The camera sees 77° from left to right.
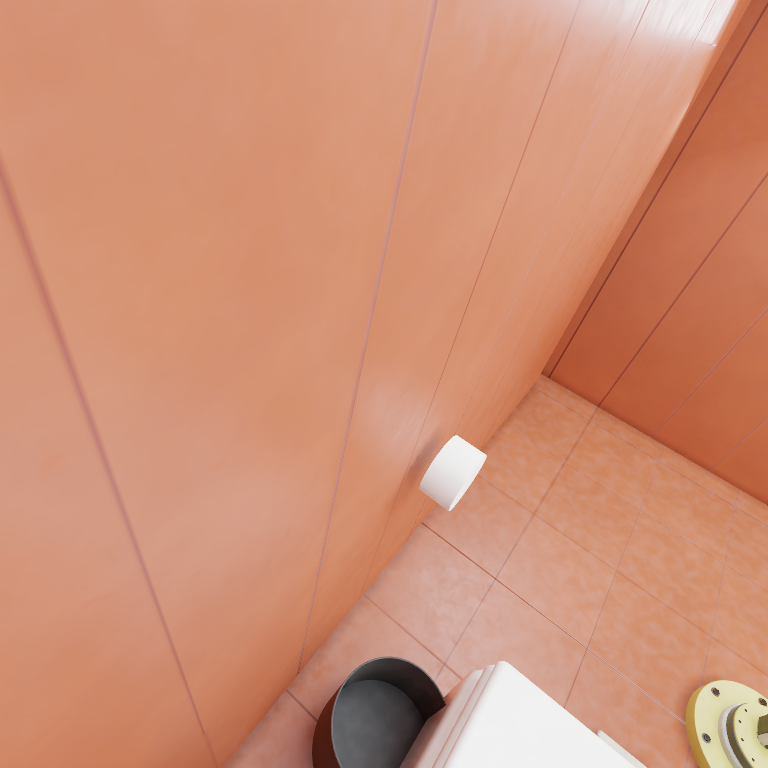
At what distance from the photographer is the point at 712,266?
187.7 centimetres

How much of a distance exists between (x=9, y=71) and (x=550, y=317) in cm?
161.6

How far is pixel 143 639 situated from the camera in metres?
0.479

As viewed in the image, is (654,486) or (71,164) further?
(654,486)

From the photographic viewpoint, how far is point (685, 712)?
59.46 inches

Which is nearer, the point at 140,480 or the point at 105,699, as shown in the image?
the point at 140,480

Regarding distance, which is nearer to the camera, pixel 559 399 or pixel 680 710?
pixel 680 710

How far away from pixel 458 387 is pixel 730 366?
1.607 meters

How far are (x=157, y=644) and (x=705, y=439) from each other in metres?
2.419

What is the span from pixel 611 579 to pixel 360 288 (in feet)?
5.864

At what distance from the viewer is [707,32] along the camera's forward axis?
114.5 cm

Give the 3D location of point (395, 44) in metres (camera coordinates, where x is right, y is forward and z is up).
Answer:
(0.007, 0.312, 0.218)

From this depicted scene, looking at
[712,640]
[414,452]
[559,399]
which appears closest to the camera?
[414,452]

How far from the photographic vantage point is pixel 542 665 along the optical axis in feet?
5.024

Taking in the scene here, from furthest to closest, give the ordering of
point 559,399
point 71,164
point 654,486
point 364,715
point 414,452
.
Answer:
point 559,399 → point 654,486 → point 364,715 → point 414,452 → point 71,164

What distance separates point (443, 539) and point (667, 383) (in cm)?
128.2

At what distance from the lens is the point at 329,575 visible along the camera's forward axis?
3.319 ft

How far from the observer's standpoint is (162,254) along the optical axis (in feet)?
0.837

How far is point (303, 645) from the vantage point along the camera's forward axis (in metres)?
1.207

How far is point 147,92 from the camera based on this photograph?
0.205 meters

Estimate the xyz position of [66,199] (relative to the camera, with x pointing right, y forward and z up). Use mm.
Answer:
(-132, 202, 77)

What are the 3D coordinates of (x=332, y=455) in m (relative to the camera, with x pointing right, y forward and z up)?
(-0.067, 0.632, -0.093)

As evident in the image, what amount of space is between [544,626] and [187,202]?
1.760 m
